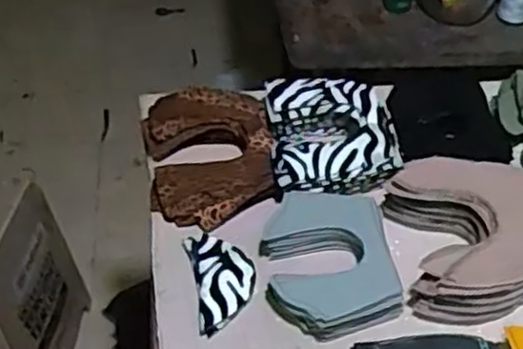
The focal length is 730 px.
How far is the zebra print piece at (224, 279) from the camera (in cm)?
70.4
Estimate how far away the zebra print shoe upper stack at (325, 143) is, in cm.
83.4
